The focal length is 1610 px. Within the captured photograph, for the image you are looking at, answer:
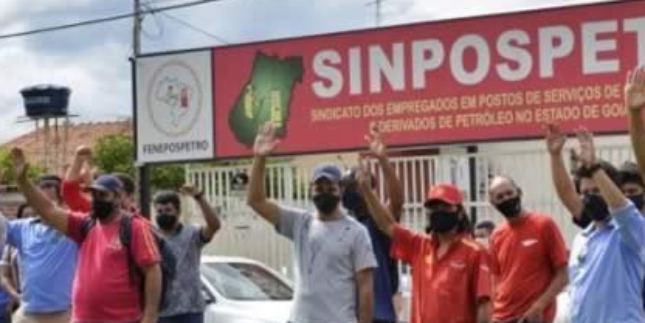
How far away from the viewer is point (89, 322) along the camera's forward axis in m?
9.47

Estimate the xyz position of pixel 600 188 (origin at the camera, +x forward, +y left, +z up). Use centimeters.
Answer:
(719, -125, -12)

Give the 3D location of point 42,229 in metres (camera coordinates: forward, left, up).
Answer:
(11.36, 1.94, -0.47)

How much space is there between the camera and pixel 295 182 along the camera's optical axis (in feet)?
79.3

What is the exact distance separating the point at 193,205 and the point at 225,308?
9.89m

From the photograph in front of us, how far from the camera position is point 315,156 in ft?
82.8

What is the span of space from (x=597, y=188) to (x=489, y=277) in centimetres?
108

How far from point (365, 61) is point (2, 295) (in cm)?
1195

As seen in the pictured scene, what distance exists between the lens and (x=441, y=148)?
76.8 ft

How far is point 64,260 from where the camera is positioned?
448 inches

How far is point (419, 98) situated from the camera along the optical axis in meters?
23.7

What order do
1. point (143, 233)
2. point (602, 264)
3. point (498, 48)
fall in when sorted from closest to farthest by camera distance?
point (602, 264) < point (143, 233) < point (498, 48)

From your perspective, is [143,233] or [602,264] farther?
[143,233]

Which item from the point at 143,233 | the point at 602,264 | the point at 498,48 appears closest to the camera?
the point at 602,264

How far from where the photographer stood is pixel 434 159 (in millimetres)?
22578

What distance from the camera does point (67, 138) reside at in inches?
2481

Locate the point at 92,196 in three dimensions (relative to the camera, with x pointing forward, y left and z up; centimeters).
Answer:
(952, 134, -21)

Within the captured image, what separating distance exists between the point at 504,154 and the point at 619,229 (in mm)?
14664

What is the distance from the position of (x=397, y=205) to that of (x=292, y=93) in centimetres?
1575

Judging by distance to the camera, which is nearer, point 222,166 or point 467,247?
point 467,247

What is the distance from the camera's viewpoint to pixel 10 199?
34.0 metres

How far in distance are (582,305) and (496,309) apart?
6.15 ft

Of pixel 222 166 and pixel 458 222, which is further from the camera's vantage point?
pixel 222 166
